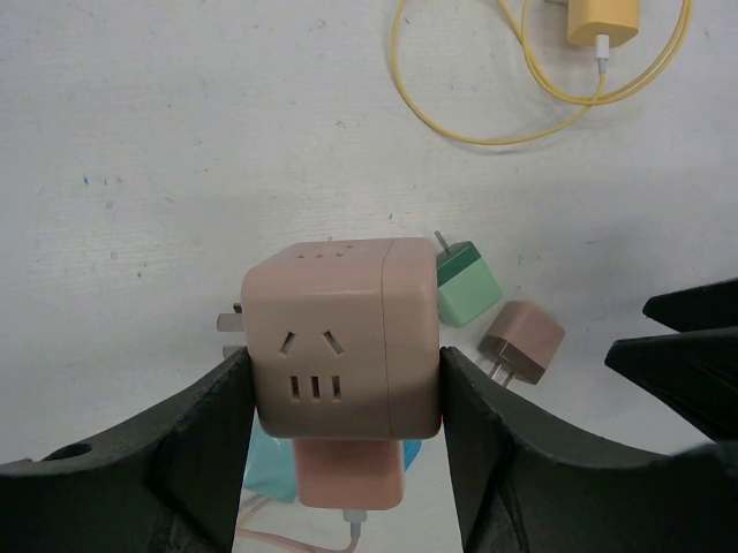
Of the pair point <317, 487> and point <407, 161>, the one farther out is point <407, 161>.
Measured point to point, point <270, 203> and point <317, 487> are 19 cm apart.
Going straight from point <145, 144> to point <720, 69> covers 45 cm.
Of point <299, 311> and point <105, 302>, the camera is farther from point <105, 302>.
